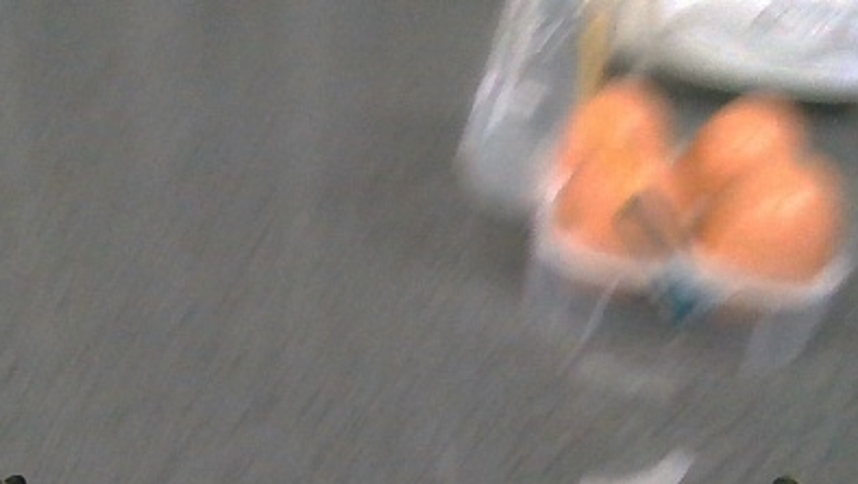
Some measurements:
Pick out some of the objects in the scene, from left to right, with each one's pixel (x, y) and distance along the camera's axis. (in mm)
clear plastic container: [584, 299], 296 mm
orange fruit: [591, 208], 286 mm
orange fruit: [628, 112], 310 mm
orange fruit: [748, 134], 313 mm
orange fruit: [780, 221], 273 mm

